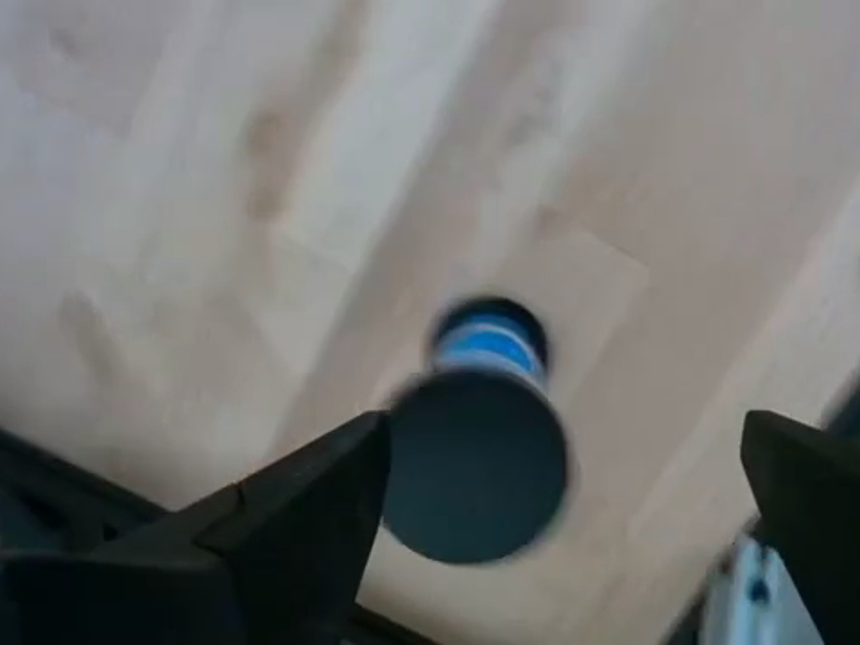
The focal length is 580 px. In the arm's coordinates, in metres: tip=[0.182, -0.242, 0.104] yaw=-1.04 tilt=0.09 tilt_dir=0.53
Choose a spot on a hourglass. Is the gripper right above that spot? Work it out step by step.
Hourglass: pixel (477, 439)
Spot straight below the gripper: (559, 409)
Offset right in the image ≈ -0.017 m
Offset up in the image ≈ -0.007 m
Image right, in the arm's axes = (cos(yaw), sin(yaw)) = (cos(-1.04), sin(-1.04)) = (0.506, -0.862)
Image up, in the arm's axes = (-sin(yaw), cos(yaw)) = (0.862, 0.506)
Move = offset right × image right + offset up × image up = -0.017 × (0.506, -0.862) + (-0.007) × (0.862, 0.506) = (-0.015, 0.011) m
Goal = tip + move = (0.182, -0.242) + (-0.015, 0.011) = (0.167, -0.231) m
Distance to move = √((-0.015)² + 0.011²) = 0.019 m
Lined up (within 0.02 m)? 0.019 < 0.02, so yes
